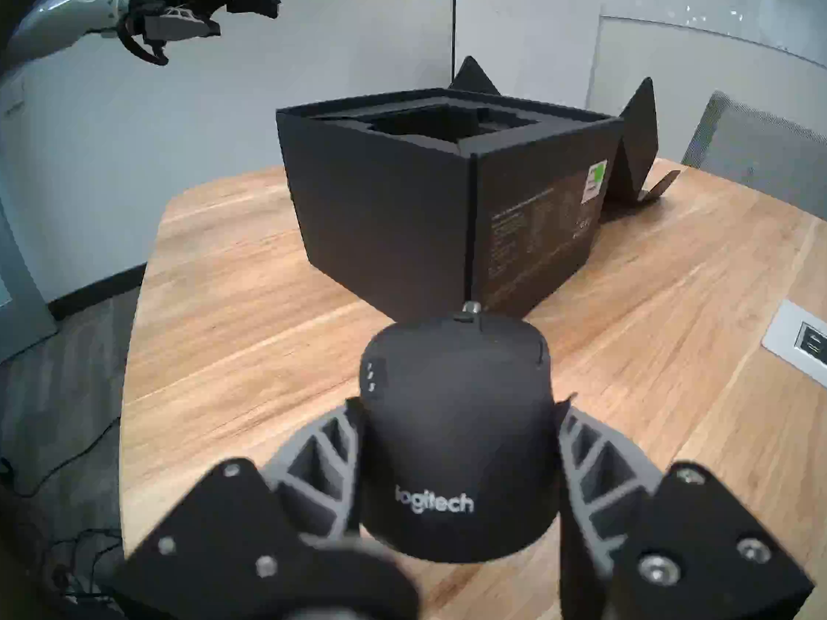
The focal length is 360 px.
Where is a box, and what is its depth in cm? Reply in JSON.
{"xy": [437, 199], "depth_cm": 20.1}
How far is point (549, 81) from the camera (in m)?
2.19
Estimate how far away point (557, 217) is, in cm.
27.5
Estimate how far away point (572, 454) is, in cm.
8.8
